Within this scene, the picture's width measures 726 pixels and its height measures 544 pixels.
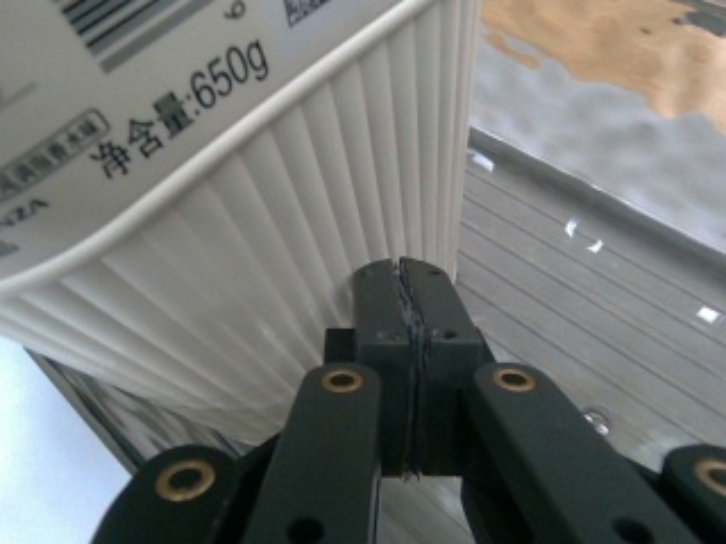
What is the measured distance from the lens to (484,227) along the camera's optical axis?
7.00 inches

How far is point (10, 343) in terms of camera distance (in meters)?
0.18

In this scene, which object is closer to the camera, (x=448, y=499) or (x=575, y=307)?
(x=448, y=499)

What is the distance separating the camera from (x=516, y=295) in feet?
0.54

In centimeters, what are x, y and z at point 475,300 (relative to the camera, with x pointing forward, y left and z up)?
(16.6, -3.7, -0.9)

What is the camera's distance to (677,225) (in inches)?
6.53

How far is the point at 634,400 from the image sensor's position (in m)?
0.15

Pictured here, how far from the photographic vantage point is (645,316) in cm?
15.7

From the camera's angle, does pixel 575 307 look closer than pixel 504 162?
Yes

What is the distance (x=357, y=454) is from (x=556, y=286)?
0.13 metres

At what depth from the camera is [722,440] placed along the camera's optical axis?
5.48 inches

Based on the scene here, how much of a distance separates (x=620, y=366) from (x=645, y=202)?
0.190 feet

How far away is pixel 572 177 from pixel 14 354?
0.22 metres

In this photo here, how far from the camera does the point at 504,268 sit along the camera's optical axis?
0.17 metres

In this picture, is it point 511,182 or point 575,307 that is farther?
point 511,182

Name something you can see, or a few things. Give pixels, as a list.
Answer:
- cream pump bottle (180, 214)

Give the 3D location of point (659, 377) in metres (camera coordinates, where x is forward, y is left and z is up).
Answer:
(0.148, -0.088, -0.032)
